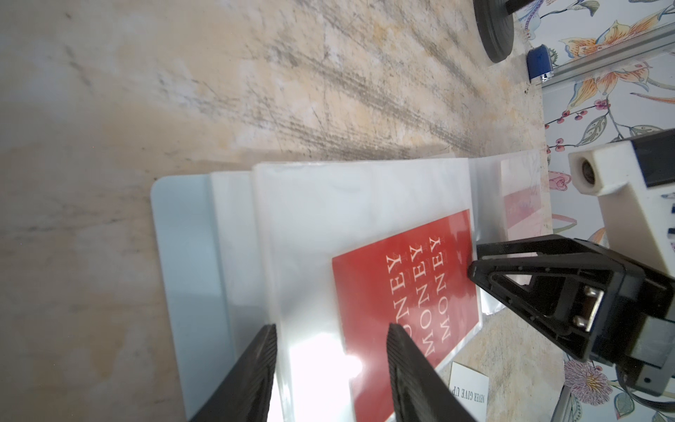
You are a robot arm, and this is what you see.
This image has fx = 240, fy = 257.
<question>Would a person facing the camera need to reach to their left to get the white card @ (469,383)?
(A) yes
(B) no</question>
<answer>(A) yes</answer>
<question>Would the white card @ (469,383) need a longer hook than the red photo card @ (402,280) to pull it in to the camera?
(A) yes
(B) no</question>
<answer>(A) yes</answer>
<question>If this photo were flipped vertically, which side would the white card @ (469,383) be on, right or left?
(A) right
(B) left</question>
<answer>(A) right</answer>
